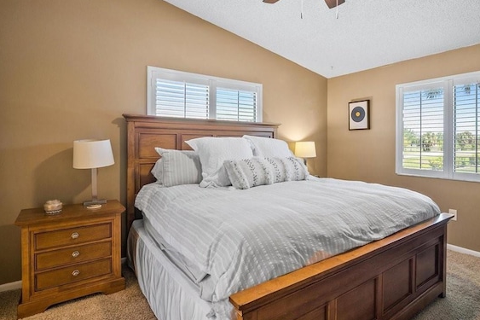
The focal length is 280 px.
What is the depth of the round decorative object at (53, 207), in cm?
226.2
